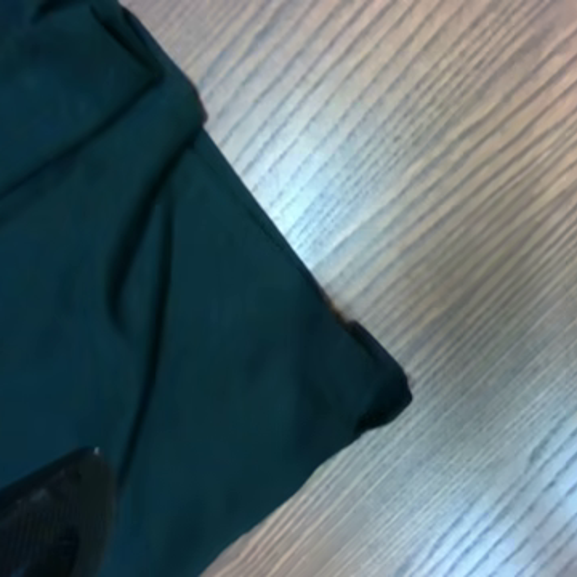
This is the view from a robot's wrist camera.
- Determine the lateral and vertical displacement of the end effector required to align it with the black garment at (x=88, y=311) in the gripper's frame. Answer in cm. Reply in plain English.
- The in-plane displacement from the gripper axis to the black garment at (x=88, y=311) amounts to 15.6 cm left and 6.7 cm down.
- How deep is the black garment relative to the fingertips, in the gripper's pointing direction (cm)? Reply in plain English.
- 19.4 cm in the pointing direction.
